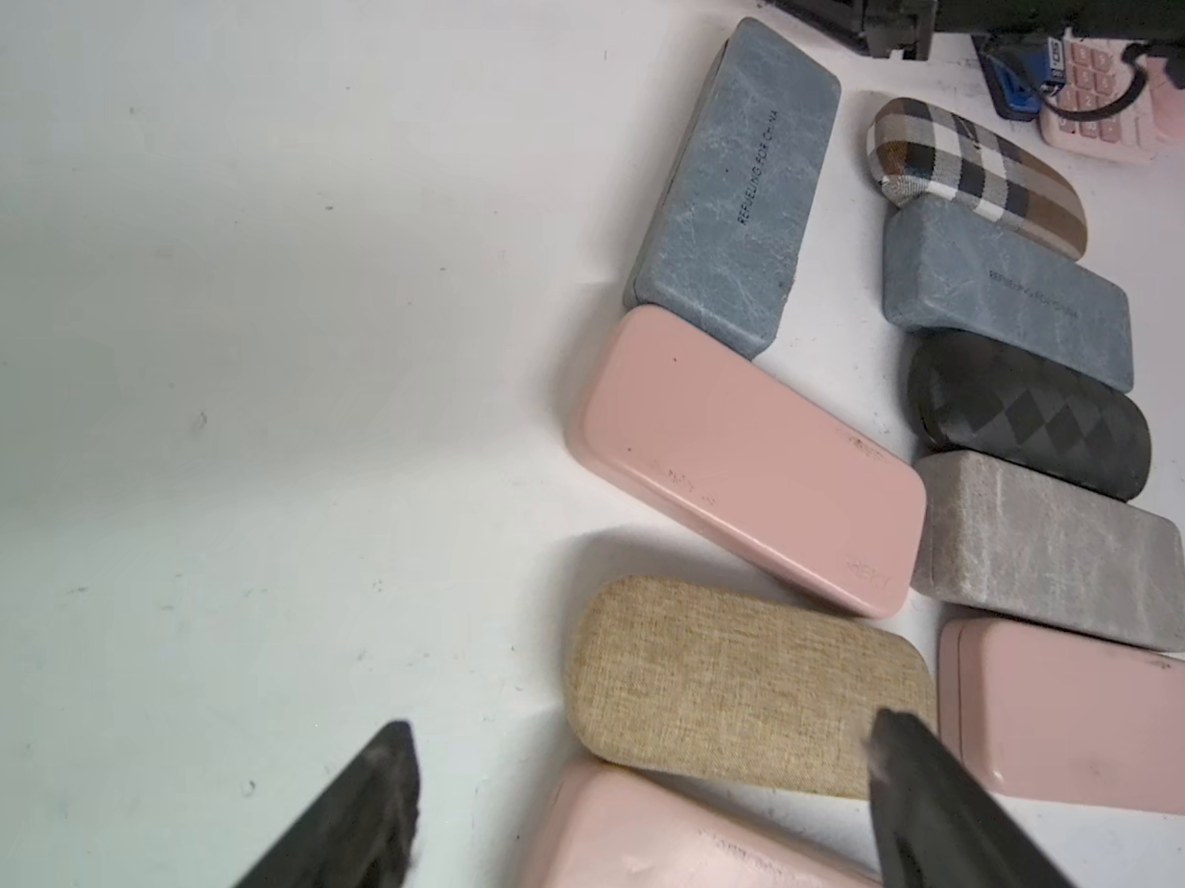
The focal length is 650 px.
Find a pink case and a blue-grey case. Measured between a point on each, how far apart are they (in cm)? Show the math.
Pink case: at (689, 428), depth ~ 26.4 cm
Blue-grey case: at (721, 248), depth ~ 28.8 cm
Gap in the image plane ~ 7.5 cm
Depth gap = 28.8 - 26.4 = 2.4 cm
Straight-line distance = sqrt(gap in the image plane**2 + depth gap**2) = sqrt(7.5**2 + 2.4**2) = 7.9 cm
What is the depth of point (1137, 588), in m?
0.333
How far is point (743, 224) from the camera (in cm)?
29.5
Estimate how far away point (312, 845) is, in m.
0.070
